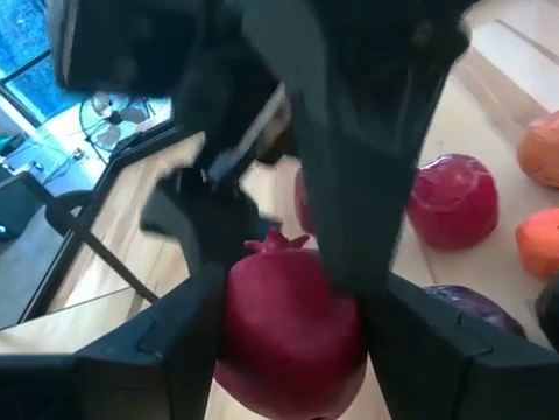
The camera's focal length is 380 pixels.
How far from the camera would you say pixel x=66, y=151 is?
385.5 cm

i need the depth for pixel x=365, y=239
8.6 cm

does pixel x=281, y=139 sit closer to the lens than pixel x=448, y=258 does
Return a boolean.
true

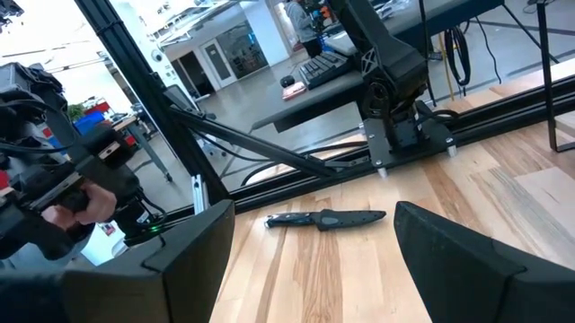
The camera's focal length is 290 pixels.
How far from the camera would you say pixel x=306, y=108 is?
83.2 cm

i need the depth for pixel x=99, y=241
240.3 cm

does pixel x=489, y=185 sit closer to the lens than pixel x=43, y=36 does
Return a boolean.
true

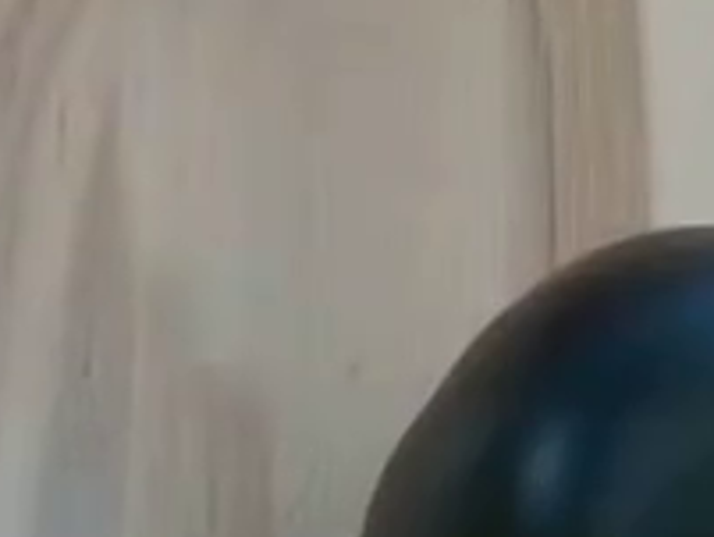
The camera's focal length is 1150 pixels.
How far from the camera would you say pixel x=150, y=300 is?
13.6 cm

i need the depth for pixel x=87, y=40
14.7 cm

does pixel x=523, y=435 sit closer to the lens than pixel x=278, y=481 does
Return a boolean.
true

